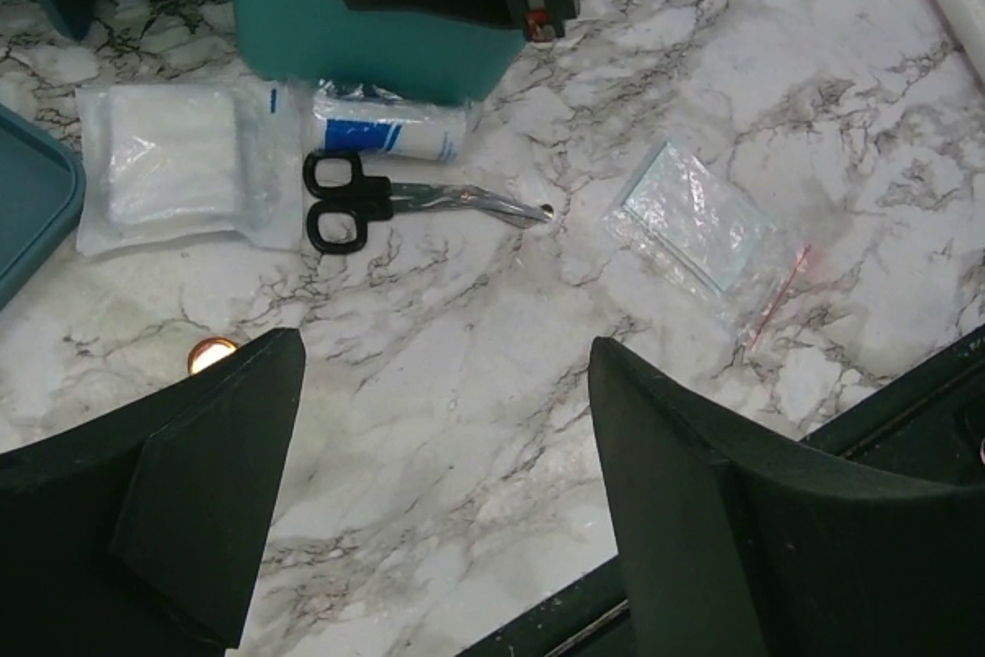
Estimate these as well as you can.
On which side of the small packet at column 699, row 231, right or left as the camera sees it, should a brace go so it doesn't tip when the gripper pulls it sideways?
Left.

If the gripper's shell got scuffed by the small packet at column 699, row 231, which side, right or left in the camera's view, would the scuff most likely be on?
Right.

